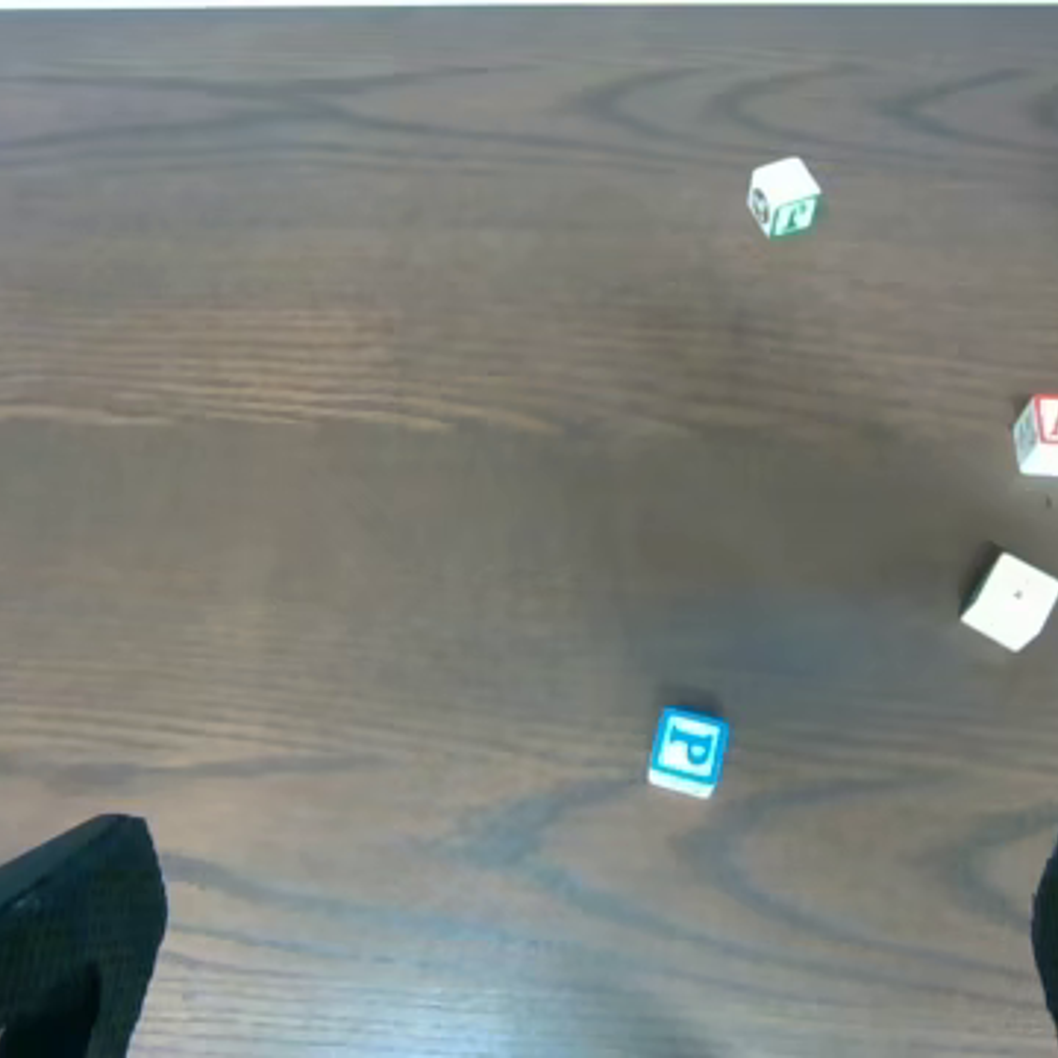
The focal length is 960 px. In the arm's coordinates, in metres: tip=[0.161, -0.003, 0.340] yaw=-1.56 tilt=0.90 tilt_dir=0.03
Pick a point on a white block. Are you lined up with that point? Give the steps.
White block: pixel (1009, 603)
Where the gripper would land if it went straight down: (606, 956)
Gap right in the image: about 0.188 m
Gap up in the image: about 0.150 m
Image right, in the arm's axes = (cos(yaw), sin(yaw)) = (cos(-1.56), sin(-1.56)) = (0.011, -1.000)
Image up, in the arm's axes = (-sin(yaw), cos(yaw)) = (1.000, 0.011)
Move = gap right * image right + gap up * image up = 0.188 * (0.011, -1.000) + 0.150 * (1.000, 0.011) = (0.152, -0.186) m
Target = tip + move = (0.161, -0.003) + (0.152, -0.186) = (0.313, -0.189) m
Distance to move = sqrt(0.152^2 + (-0.186)^2) = 0.240 m
Lined up (within 0.02 m)? 0.240 >= 0.02, so no
